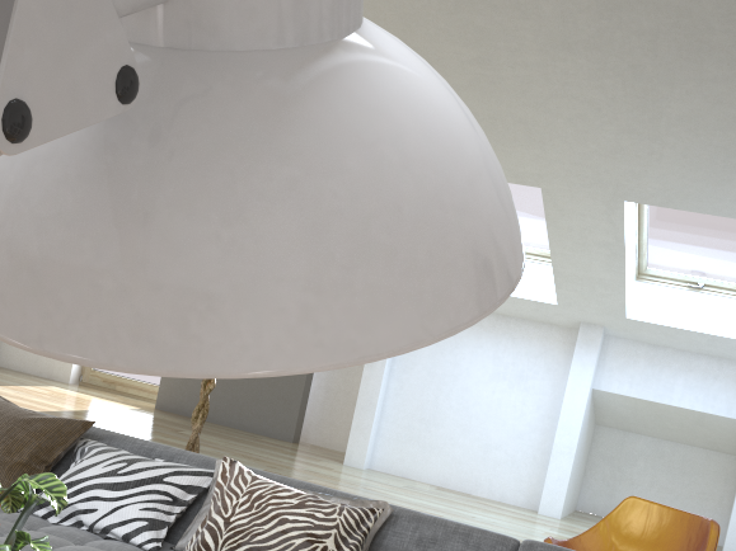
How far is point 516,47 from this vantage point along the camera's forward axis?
6.81m

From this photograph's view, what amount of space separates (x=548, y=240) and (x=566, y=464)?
216 centimetres

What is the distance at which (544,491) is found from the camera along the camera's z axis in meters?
9.75

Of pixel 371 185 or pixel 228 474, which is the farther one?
pixel 228 474

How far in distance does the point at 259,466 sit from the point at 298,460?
39.1 inches

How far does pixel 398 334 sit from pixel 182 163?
60 millimetres

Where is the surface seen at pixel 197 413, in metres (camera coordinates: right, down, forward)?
(-0.66, 0.53, 4.31)

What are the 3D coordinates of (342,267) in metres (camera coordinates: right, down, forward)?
(-0.01, 0.00, 0.25)

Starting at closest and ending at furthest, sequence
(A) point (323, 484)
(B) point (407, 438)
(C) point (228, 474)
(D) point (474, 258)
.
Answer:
(D) point (474, 258) < (C) point (228, 474) < (A) point (323, 484) < (B) point (407, 438)

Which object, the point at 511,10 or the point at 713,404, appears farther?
the point at 713,404

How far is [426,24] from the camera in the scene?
6.89 meters

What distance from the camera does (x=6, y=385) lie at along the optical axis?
1104cm

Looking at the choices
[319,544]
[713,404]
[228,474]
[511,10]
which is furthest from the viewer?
[713,404]

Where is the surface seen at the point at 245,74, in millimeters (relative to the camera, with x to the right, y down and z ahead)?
(-27, -44, 257)

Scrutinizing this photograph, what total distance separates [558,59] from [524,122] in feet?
2.42

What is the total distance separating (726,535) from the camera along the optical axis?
949 centimetres

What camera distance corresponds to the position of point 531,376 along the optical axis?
10073 millimetres

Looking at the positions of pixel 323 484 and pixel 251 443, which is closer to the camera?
pixel 323 484

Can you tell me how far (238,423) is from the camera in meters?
11.5

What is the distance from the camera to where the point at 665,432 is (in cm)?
1028

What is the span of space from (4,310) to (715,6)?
20.3ft

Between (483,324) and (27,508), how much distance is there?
325 inches

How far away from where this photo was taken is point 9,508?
88.3 inches
